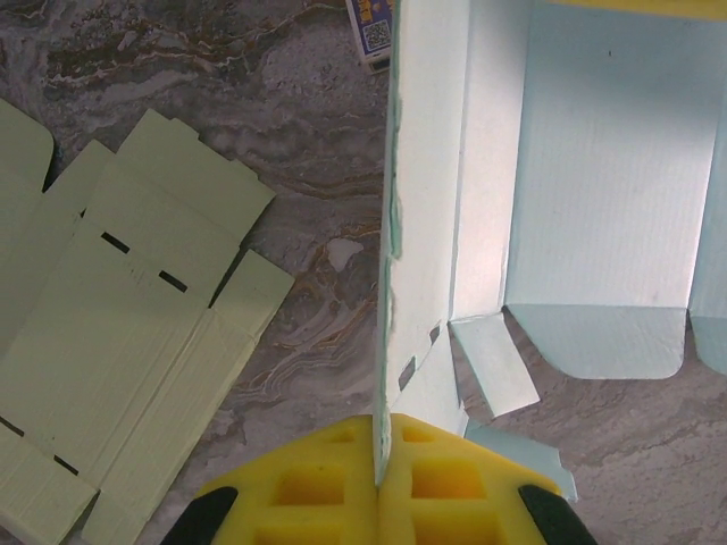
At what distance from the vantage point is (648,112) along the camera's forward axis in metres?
0.202

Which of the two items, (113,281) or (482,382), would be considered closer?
(482,382)

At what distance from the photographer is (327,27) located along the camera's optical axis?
0.873ft

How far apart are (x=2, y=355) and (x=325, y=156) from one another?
0.839 feet

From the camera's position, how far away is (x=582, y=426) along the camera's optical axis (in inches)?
9.49

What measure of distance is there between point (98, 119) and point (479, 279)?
10.71 inches

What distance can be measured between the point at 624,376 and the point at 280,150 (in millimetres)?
223

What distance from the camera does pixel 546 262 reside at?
0.705 feet

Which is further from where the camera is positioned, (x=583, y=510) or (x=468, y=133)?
(x=583, y=510)

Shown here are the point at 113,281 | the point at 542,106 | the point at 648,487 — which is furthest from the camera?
the point at 113,281

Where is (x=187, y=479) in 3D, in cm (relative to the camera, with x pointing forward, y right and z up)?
(28.6, -11.7, -13.4)

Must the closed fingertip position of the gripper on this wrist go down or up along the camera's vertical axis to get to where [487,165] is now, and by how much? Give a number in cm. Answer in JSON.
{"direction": "up", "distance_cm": 8.2}

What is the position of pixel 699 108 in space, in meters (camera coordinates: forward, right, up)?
(0.202, 0.152, 0.076)

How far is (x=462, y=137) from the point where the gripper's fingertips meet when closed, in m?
0.130

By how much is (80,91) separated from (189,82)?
0.269 feet

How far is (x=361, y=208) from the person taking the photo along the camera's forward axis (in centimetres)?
26.3

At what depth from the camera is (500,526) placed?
55 millimetres

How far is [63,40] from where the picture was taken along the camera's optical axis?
11.86 inches

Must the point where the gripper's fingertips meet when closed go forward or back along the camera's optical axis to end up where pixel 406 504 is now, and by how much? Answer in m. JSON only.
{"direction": "back", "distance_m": 0.034}

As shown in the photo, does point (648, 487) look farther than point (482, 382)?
Yes

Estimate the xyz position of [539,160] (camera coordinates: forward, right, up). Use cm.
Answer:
(20.5, 7.9, 5.2)

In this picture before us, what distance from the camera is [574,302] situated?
0.713 ft

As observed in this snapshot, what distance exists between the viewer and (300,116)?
0.270m

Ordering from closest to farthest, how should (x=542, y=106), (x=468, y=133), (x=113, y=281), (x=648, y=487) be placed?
(x=468, y=133), (x=542, y=106), (x=648, y=487), (x=113, y=281)

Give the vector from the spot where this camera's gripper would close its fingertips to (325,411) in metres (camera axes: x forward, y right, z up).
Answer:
(0.175, -0.028, -0.048)

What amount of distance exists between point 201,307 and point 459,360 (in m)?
0.165

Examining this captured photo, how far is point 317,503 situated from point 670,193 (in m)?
0.219
